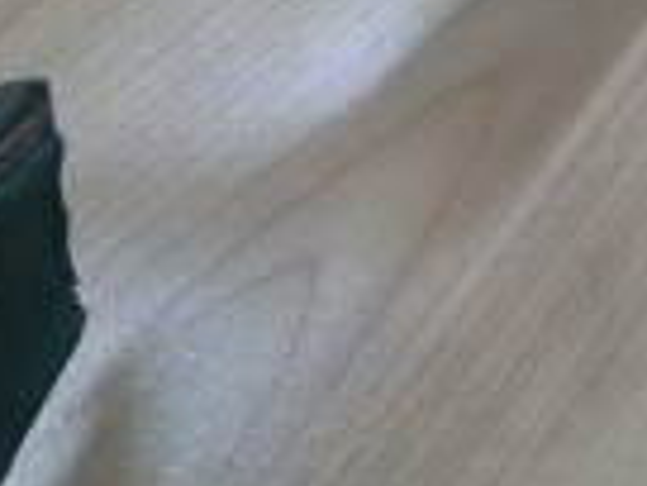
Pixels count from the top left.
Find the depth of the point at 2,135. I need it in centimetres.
Estimated at 9.3 cm.
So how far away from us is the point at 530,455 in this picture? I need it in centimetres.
Around 12.9 cm.
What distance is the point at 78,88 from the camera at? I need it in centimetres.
Roughly 14.4 cm from the viewpoint.
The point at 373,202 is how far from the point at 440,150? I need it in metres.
I'd say 0.013 m.
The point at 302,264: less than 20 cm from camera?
Yes.
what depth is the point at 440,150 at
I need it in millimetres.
Around 144 mm.
